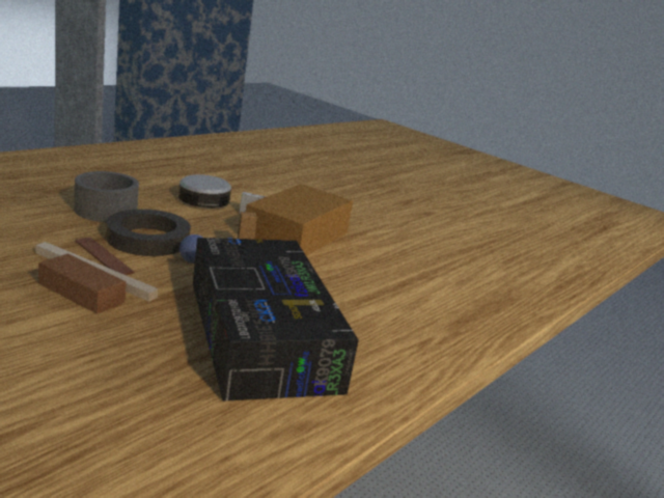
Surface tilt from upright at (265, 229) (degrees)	0°
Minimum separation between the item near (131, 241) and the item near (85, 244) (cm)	1.4cm
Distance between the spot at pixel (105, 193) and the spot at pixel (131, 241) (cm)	11.7cm
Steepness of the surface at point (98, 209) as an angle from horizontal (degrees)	90°
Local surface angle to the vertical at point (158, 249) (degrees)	0°
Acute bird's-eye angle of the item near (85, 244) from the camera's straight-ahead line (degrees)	49°
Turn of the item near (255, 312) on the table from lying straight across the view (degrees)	72°
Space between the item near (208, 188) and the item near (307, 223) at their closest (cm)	9.4cm
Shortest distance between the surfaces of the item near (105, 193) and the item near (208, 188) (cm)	8.0cm
